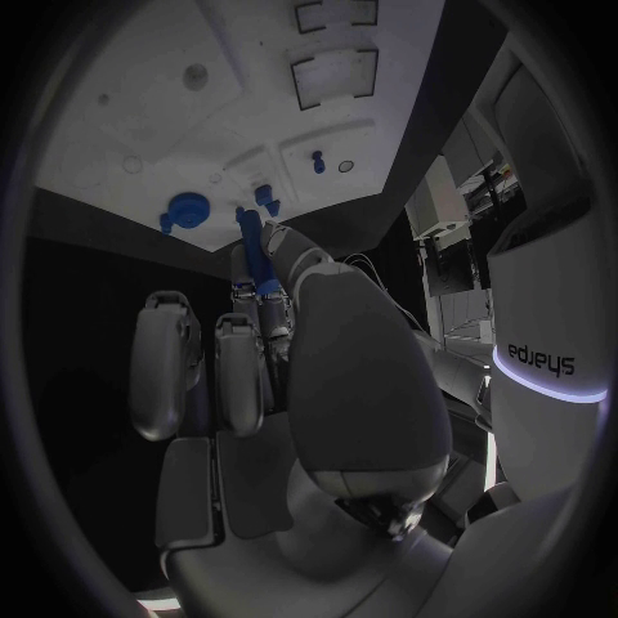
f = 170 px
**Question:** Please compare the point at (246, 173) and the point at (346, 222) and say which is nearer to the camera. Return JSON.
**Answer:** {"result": "point at (246, 173)"}

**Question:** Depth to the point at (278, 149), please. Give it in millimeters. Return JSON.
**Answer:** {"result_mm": 166}

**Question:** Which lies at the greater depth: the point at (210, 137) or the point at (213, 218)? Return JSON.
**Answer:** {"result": "point at (213, 218)"}

